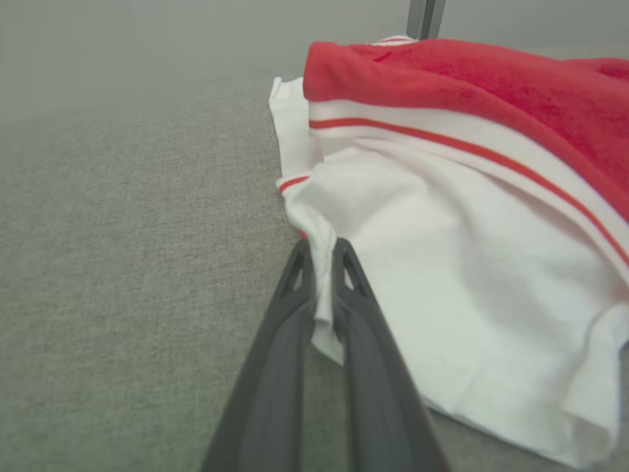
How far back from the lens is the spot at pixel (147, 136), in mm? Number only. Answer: 214
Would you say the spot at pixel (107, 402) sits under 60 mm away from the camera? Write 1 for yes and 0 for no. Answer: 0
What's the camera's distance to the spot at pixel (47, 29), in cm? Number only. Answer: 44.4
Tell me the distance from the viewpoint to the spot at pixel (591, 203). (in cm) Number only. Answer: 10.2
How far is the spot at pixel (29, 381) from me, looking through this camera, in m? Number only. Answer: 0.112
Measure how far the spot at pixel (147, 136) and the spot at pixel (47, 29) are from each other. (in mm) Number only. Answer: 418
